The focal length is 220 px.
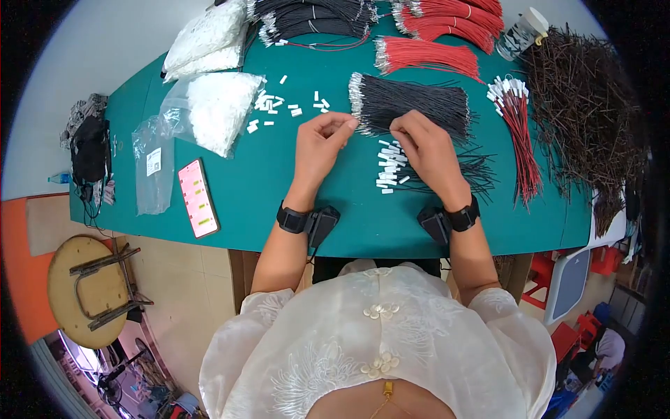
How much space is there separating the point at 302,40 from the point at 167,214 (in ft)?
1.616

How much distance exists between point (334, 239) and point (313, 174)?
145 millimetres

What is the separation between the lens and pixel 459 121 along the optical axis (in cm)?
31.2

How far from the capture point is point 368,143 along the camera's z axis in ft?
1.152

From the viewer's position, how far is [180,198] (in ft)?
1.300

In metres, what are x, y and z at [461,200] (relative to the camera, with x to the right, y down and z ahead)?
(0.184, -0.019, 0.262)

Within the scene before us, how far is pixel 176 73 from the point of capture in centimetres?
34.0

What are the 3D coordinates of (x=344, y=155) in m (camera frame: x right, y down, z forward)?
(0.024, -0.100, 0.362)

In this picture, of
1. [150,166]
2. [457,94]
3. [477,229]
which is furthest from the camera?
[150,166]

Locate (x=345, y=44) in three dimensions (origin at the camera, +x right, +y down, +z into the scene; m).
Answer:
(0.031, -0.338, 0.331)

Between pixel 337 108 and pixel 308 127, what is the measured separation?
0.112 m

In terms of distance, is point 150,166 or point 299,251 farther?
point 150,166

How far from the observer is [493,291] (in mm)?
253

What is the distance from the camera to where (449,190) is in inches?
10.27

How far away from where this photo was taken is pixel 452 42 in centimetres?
29.2

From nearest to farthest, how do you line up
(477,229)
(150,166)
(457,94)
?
(477,229) < (457,94) < (150,166)

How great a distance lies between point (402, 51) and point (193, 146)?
0.478 metres

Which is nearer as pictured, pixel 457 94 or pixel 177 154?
pixel 457 94

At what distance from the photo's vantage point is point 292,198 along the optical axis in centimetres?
30.4

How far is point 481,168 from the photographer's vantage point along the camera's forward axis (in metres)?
0.327

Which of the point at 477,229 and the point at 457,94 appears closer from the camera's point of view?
the point at 477,229

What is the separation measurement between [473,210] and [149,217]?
687 millimetres

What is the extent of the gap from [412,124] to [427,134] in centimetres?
2.3
